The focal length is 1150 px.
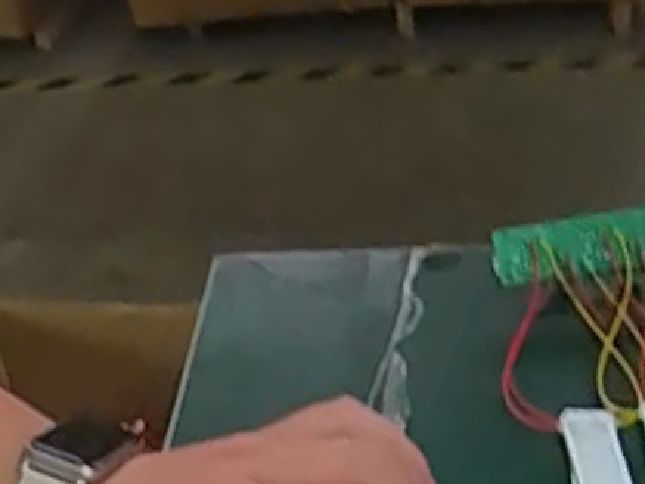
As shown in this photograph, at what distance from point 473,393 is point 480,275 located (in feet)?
0.238

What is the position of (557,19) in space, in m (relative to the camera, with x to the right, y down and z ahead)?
(0.521, -0.493, 2.516)

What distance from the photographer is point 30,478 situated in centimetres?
41.5

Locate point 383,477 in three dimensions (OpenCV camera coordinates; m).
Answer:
(0.020, 0.079, 0.388)

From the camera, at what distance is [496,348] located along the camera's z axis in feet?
1.652

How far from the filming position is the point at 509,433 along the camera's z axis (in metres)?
0.480

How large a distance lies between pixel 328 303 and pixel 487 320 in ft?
0.300

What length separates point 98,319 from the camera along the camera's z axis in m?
0.849

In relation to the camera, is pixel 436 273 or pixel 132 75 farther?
pixel 132 75

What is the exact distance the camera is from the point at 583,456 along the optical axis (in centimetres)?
46.0

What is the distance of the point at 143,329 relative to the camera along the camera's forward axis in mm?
825

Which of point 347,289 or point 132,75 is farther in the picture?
point 132,75

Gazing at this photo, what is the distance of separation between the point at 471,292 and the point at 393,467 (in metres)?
0.163

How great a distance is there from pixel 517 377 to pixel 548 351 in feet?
0.113

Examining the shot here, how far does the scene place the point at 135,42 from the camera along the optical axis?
101.11 inches

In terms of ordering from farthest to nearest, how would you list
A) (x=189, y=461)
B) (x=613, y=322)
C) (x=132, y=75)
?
(x=132, y=75)
(x=613, y=322)
(x=189, y=461)

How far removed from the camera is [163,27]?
2521 millimetres

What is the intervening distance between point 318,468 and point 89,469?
3.36 inches

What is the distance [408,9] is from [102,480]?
2285mm

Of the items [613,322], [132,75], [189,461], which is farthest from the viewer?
[132,75]

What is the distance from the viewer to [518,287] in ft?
1.726

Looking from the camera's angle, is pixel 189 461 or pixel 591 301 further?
pixel 591 301

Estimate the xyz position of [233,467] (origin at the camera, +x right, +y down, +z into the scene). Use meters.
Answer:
(-0.030, 0.077, 0.395)
